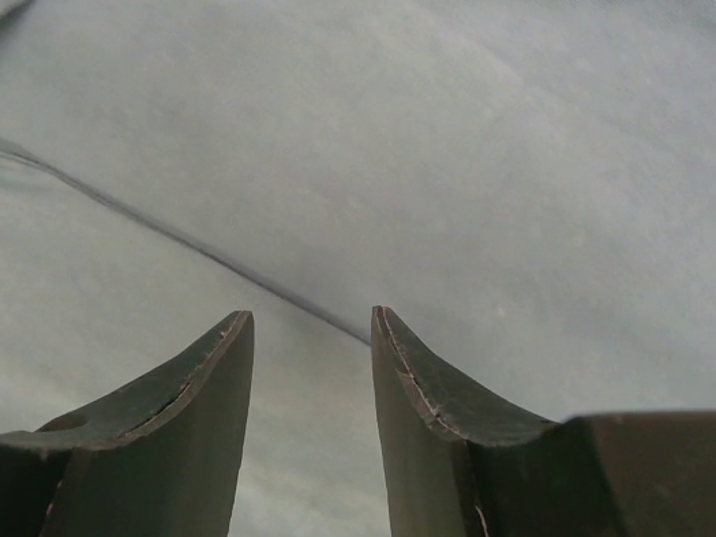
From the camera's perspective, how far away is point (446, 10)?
0.179 meters

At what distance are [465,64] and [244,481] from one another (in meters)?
0.170

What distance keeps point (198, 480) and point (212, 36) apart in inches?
5.58

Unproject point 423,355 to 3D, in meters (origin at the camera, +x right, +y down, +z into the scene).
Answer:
(0.013, 0.017, 0.107)

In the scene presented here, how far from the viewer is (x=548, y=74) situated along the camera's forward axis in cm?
18.6

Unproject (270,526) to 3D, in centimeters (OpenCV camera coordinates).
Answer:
(-3.3, 9.8, 20.6)

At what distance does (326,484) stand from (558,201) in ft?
0.443

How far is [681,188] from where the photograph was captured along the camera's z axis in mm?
199

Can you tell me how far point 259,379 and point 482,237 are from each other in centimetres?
9.5

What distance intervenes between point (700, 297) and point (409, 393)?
0.170 metres

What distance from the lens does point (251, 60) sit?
0.175m

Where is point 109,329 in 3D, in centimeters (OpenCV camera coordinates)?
(-8.8, 2.1, 18.6)

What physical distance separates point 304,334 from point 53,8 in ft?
0.448

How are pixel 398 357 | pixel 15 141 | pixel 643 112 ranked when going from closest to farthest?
pixel 398 357
pixel 15 141
pixel 643 112

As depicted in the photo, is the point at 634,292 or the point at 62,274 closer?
the point at 62,274

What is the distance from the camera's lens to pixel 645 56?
7.44 inches

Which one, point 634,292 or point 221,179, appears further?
point 634,292

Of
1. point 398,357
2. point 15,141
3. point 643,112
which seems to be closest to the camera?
point 398,357

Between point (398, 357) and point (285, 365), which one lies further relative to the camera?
point (285, 365)

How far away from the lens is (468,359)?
0.664 feet

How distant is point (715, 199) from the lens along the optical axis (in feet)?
0.660

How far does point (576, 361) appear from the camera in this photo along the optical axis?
0.207m

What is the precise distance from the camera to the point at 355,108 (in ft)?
0.595
